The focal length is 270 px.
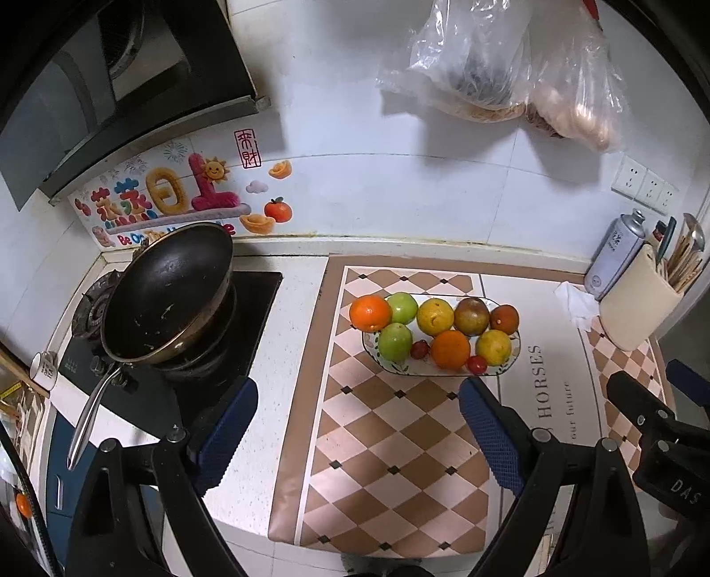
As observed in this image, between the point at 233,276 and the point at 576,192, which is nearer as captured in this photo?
the point at 576,192

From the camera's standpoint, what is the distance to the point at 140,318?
42.0 cm

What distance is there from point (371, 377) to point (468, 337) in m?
0.179

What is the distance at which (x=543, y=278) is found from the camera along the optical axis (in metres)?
0.520

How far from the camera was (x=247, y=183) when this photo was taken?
0.471 meters

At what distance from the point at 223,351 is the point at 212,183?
0.340 meters

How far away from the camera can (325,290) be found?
530mm

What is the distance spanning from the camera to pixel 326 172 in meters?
0.445

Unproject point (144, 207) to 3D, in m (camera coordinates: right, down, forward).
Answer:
(-0.549, -0.243, 0.512)

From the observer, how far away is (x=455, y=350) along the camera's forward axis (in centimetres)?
37.6

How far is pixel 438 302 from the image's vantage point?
1.356 feet

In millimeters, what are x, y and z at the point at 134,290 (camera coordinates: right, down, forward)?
(-464, -22, 427)

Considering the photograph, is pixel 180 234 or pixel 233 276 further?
pixel 233 276

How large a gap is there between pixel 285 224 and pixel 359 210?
0.164 m

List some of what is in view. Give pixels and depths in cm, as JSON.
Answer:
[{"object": "oval patterned plate", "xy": [506, 369], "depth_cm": 37.2}, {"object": "dark brownish fruit", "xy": [471, 315], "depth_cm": 40.5}, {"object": "black wok", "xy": [167, 293], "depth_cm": 46.4}]

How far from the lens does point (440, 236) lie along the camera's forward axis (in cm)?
53.4

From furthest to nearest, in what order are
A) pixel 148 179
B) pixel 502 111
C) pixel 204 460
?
pixel 148 179
pixel 502 111
pixel 204 460

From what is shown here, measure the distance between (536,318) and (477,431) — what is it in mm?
477
